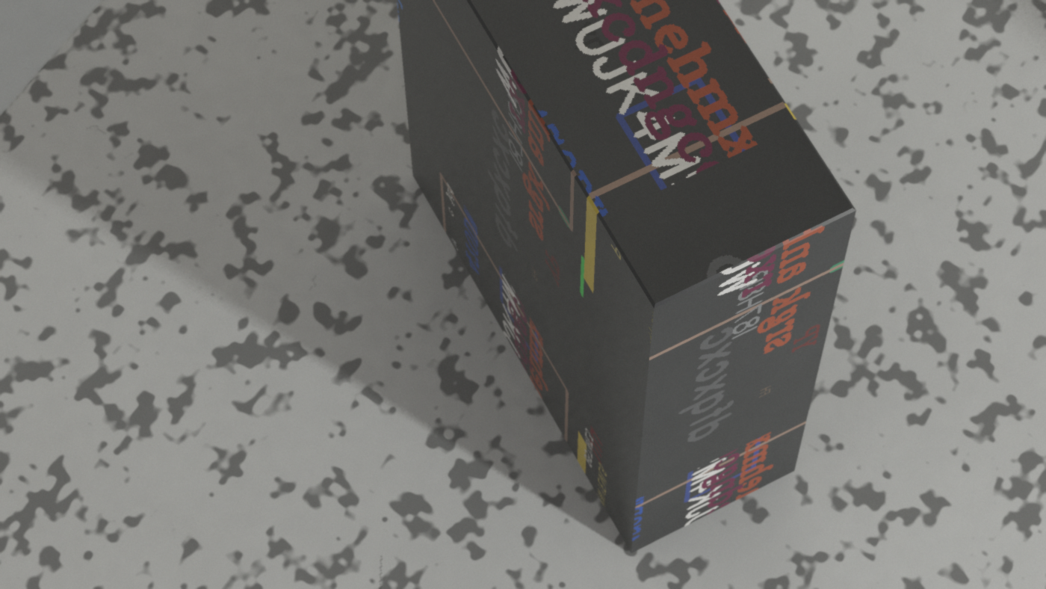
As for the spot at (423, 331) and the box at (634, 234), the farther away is the spot at (423, 331).
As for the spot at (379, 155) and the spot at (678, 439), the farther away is the spot at (379, 155).
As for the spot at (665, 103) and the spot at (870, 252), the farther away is the spot at (870, 252).
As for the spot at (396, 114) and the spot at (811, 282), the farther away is the spot at (396, 114).
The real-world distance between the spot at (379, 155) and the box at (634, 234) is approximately 248 mm.
